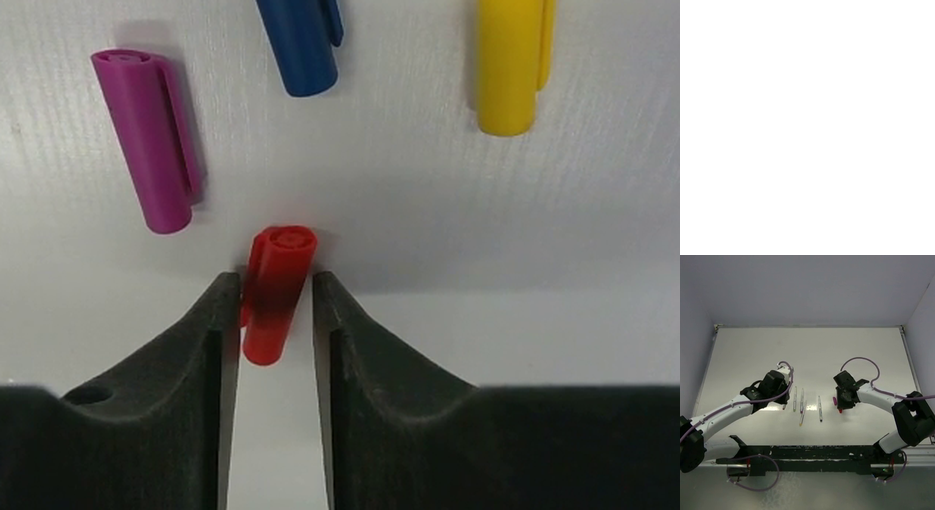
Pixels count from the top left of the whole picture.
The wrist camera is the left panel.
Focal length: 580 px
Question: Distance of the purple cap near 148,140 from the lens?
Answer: ~12 centimetres

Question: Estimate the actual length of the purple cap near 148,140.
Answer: ~4 centimetres

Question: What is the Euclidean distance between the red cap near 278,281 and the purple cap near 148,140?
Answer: ~5 centimetres

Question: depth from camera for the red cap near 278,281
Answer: ~14 centimetres

